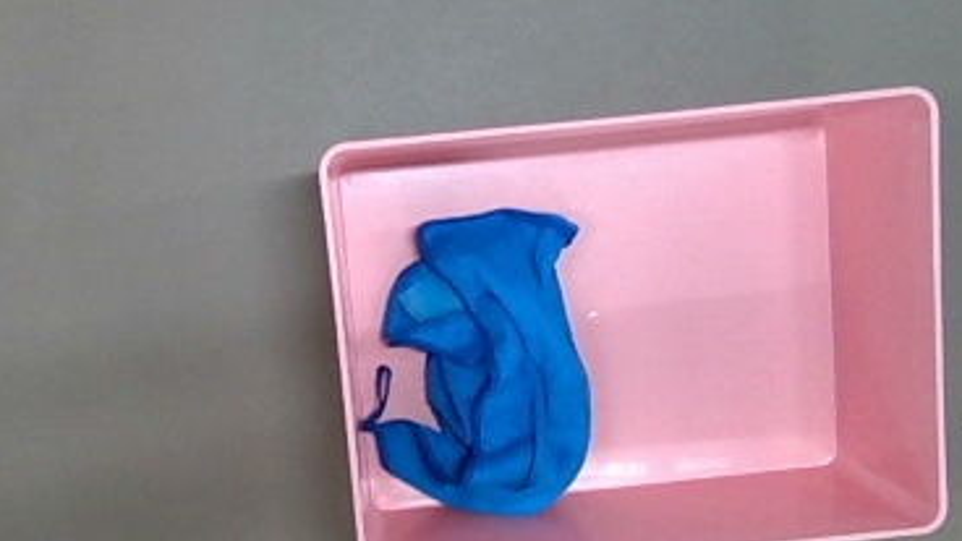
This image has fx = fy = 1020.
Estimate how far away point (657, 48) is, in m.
0.61
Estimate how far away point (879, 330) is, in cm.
58.9
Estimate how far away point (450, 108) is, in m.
0.62
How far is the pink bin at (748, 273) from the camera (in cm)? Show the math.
Physical span ≈ 33.7 cm
Edge pixels: (344, 368), (940, 310)
Apparent span = √((940 - 344)² + (368 - 310)²) = 599 px
Depth = focal length · physical span / apparent span = 1020 · 33.7 / 599 = 57.4 cm
